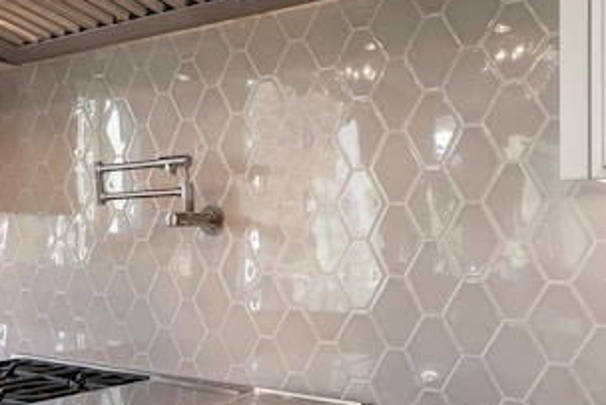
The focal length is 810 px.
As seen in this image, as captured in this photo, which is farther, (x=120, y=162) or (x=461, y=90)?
(x=120, y=162)

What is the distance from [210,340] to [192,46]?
2.33 feet

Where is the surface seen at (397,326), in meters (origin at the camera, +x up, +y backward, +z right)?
(-0.25, -1.66, 0.18)

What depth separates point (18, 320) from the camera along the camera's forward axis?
2.26 m

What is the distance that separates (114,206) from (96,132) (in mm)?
217

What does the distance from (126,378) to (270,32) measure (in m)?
0.88

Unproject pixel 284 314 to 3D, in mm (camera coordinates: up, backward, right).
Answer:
(-247, -1795, -44)

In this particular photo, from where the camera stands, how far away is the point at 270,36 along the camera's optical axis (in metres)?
1.84

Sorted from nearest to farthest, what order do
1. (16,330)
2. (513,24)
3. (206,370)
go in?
(513,24) < (206,370) < (16,330)

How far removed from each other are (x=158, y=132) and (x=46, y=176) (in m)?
0.44

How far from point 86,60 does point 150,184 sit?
427mm

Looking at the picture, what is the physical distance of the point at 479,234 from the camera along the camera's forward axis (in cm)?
158

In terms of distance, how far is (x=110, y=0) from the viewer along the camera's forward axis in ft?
6.05

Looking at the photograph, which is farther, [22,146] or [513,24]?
[22,146]

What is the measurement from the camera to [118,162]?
2.09m

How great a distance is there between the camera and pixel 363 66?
171cm

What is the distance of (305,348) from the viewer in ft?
5.79

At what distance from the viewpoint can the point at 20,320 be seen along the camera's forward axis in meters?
2.26

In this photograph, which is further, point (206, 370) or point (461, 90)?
point (206, 370)

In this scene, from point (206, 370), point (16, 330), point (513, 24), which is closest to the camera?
point (513, 24)

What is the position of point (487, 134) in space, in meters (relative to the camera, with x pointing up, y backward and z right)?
(0.13, -1.58, 0.34)

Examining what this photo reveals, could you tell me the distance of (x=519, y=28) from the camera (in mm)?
1555

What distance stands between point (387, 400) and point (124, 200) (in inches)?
33.8
